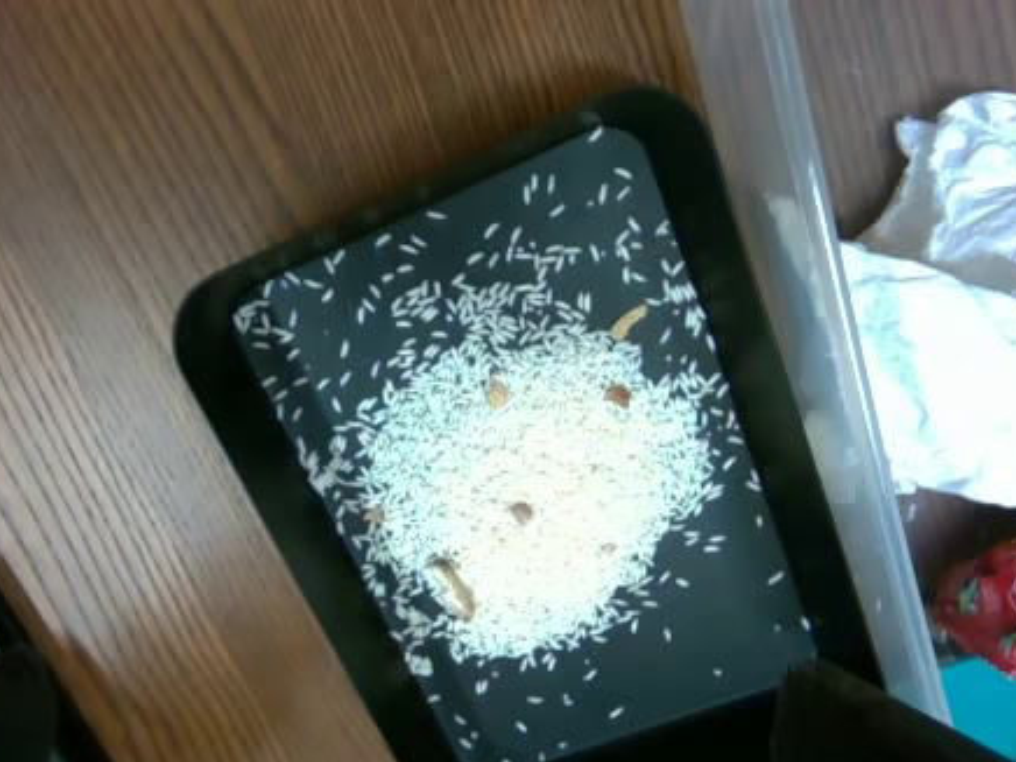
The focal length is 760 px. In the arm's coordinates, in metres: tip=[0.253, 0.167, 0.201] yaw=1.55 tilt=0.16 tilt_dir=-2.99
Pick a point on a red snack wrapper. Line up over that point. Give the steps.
Red snack wrapper: at (1012, 593)
Spot straight below the gripper: (437, 345)
Offset right in the image ≈ 0.217 m
Offset up in the image ≈ -0.082 m
Image right, in the arm's axes = (cos(yaw), sin(yaw)) = (cos(1.55), sin(1.55)) = (0.021, 1.000)
Image up, in the arm's axes = (-sin(yaw), cos(yaw)) = (-1.000, 0.021)
Move = offset right × image right + offset up × image up = 0.217 × (0.021, 1.000) + (-0.082) × (-1.000, 0.021) = (0.087, 0.215) m
Target = tip + move = (0.253, 0.167) + (0.087, 0.215) = (0.340, 0.382) m
Length of the move = √(0.087² + 0.215²) = 0.232 m
Lined up before the move (within 0.02 m)? 0.232 ≥ 0.02, so no
